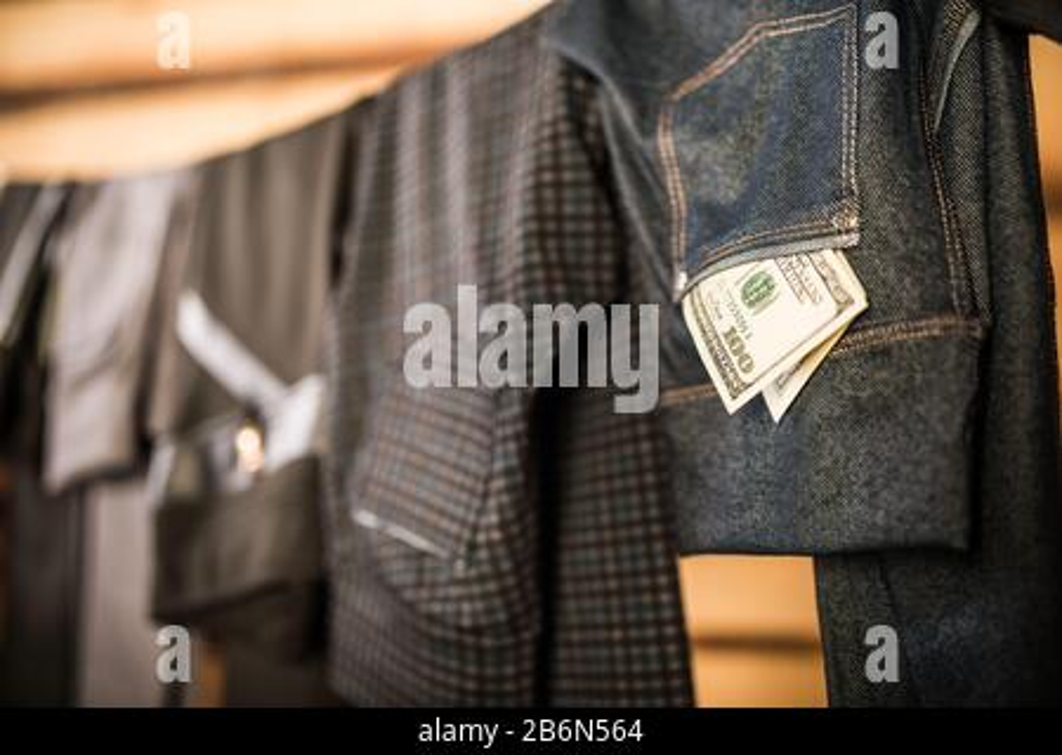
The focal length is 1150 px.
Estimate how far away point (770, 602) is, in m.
0.89
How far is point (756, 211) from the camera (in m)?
0.59
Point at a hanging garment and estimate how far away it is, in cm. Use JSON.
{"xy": [482, 465], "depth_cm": 67.9}
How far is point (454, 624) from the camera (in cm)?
69.2
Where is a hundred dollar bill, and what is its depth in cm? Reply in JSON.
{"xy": [765, 319], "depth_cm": 58.4}
